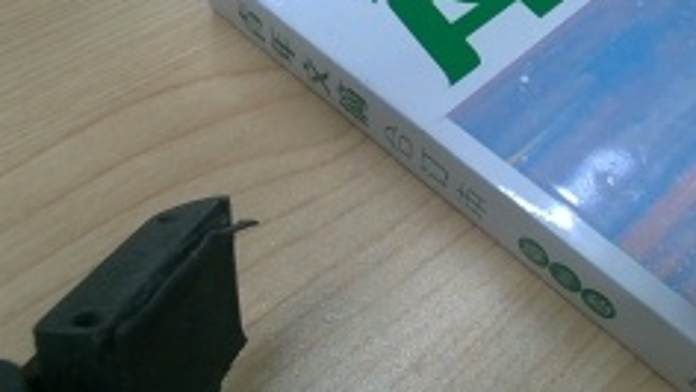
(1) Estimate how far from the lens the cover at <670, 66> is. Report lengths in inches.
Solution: Roughly 4.6 inches.
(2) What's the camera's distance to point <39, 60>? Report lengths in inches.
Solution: Roughly 6.2 inches.
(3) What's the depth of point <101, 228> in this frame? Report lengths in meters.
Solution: Roughly 0.131 meters.
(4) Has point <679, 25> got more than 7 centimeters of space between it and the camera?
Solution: Yep.
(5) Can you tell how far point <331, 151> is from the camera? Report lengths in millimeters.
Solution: Roughly 139 millimeters.
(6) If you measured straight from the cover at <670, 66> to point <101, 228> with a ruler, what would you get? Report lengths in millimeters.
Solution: Roughly 115 millimeters.
